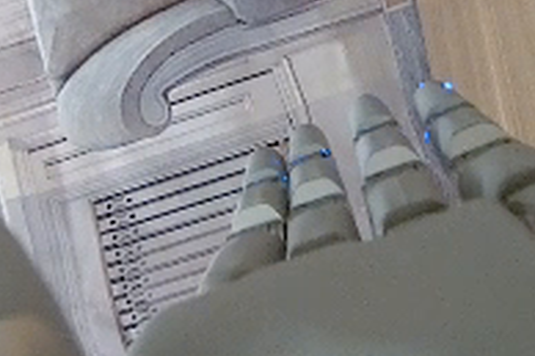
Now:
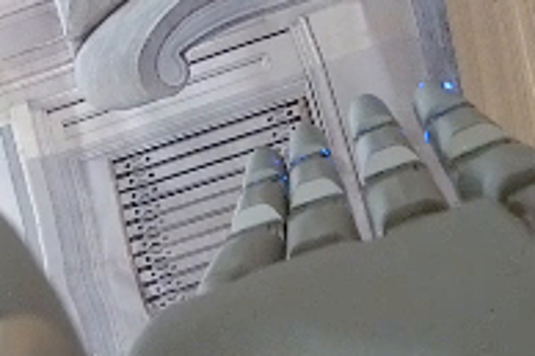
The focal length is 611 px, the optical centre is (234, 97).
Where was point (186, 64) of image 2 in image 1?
[168, 105]
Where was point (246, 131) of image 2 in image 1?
[228, 172]
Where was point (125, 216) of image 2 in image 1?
[106, 258]
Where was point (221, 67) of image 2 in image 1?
[203, 108]
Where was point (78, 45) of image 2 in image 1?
[60, 84]
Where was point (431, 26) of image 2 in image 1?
[412, 68]
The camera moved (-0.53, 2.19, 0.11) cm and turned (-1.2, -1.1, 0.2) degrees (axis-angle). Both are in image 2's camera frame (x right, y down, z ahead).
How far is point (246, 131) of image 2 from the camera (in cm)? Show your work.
Same point in image 1: (228, 172)
Lens distortion: small, but non-square pixels can throw off triangulation
Depth: about 53.0 cm
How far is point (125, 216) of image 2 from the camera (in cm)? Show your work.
Same point in image 1: (106, 258)
Lens distortion: small, but non-square pixels can throw off triangulation
Depth: about 53.3 cm
